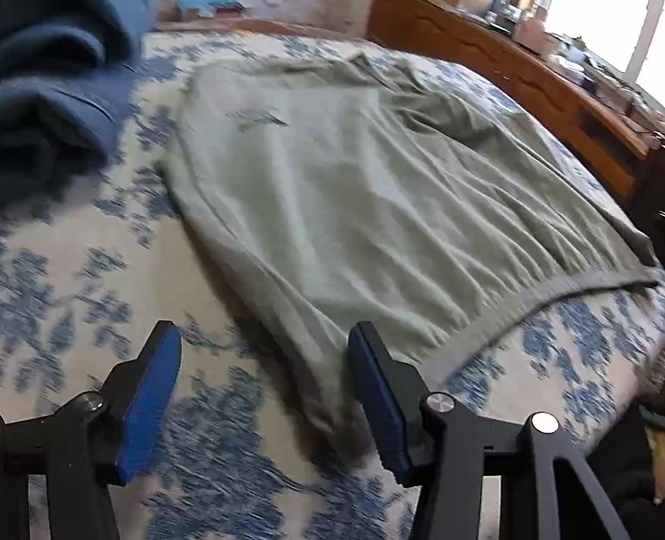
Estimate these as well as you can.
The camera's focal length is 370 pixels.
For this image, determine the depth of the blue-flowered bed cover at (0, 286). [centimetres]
10.6 cm.
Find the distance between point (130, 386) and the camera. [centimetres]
7.6 cm.
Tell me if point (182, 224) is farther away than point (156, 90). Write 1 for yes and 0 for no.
0
